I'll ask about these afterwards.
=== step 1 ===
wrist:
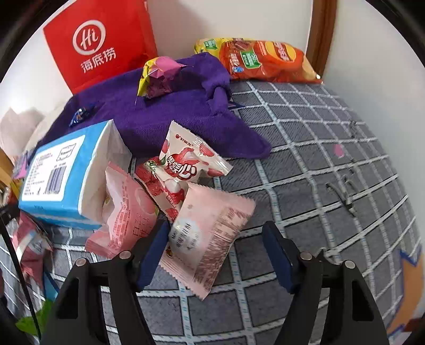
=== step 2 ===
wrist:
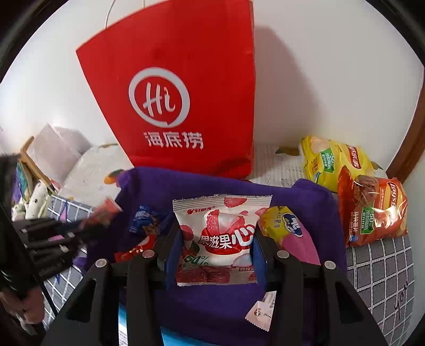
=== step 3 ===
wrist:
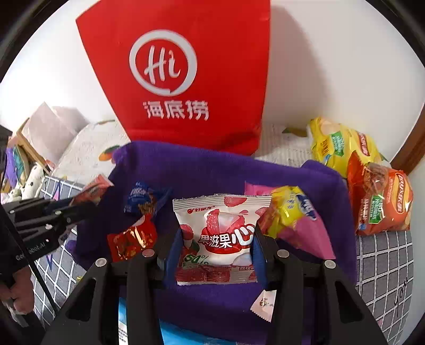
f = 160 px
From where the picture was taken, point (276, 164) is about 20.1 centimetres away.
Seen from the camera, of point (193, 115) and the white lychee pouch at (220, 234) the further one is point (193, 115).
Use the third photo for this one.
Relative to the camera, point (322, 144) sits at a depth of 21.6 centimetres.
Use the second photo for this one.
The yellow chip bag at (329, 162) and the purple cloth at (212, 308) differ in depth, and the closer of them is the purple cloth.
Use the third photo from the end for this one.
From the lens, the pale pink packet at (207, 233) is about 10.4 centimetres away.
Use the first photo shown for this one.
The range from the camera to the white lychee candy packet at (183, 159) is 13.5 centimetres.
